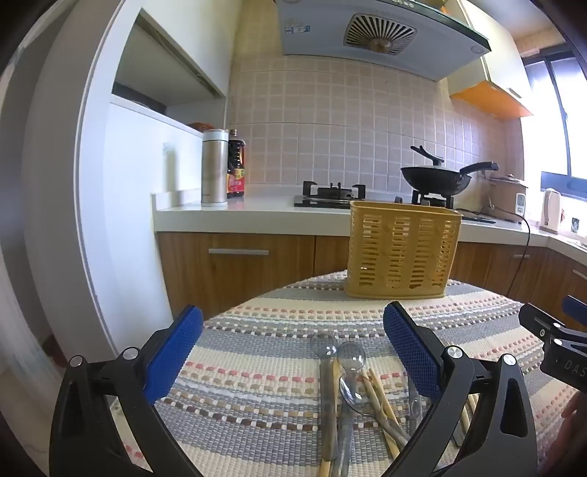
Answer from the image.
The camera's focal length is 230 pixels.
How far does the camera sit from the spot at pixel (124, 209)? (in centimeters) Maybe 36.8 cm.
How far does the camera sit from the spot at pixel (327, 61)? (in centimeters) Maybe 86.2 cm.
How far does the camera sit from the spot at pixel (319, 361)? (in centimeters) Maybe 21.9 cm.
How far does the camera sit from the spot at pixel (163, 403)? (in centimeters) Maybe 14.5 cm.
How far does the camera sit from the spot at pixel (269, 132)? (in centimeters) Maybe 97.5 cm.
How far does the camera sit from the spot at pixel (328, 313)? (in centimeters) Maybe 30.9 cm.
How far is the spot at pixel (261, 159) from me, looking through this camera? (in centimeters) Looks like 101.0 cm.
